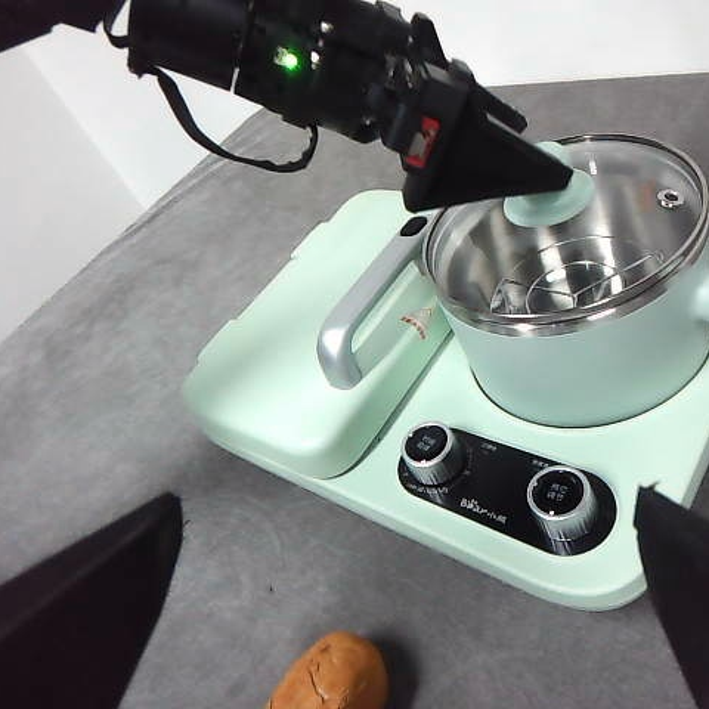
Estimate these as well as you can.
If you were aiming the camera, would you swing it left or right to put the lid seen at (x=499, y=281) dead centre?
right
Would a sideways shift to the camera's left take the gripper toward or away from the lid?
away from
